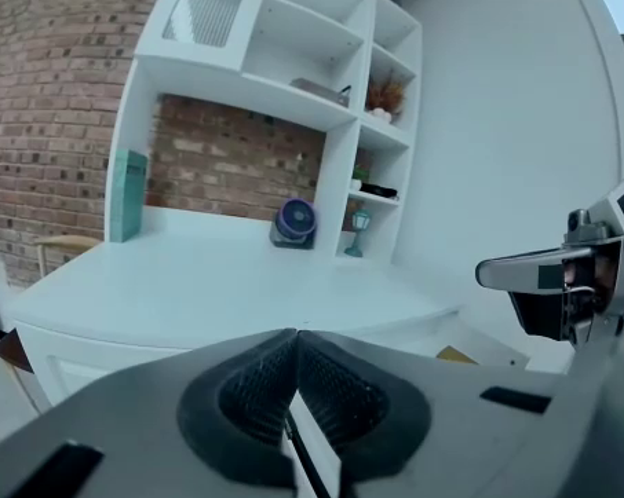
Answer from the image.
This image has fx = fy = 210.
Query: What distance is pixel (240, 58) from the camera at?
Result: approx. 403 mm
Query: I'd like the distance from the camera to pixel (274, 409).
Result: approx. 87 mm
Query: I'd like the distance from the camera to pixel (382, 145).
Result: approx. 806 mm
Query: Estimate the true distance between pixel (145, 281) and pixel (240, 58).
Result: approx. 593 mm
